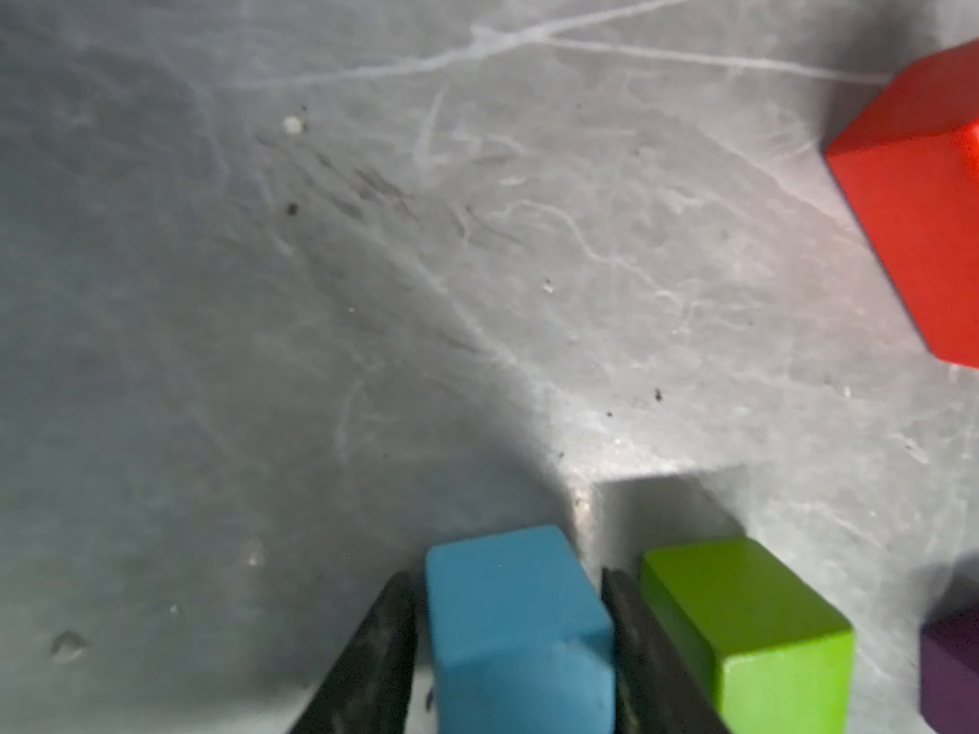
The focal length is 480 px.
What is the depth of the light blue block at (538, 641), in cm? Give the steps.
Physical size ~ 2.8 cm
Edge pixels: (432, 649), (613, 636)
Apparent size = sqrt((613 - 432)**2 + (649 - 636)**2) = 181 px
Depth = focal length * physical size / apparent size = 480 * 2.8 / 181 = 7.4 cm
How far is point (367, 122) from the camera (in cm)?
8.4
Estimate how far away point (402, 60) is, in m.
0.084
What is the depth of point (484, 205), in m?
0.090
